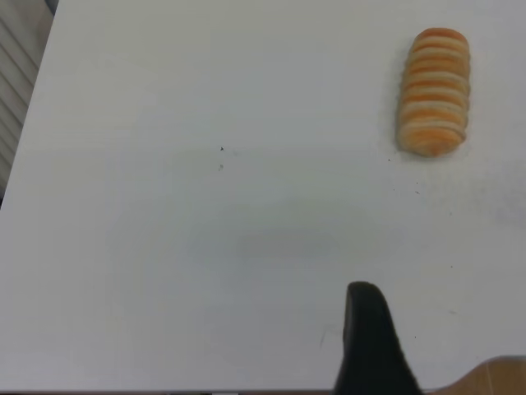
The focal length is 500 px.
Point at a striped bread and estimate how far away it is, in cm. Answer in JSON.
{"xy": [436, 84], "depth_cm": 48.2}
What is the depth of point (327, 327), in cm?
42.4
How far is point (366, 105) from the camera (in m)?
0.524
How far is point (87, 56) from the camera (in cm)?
57.0
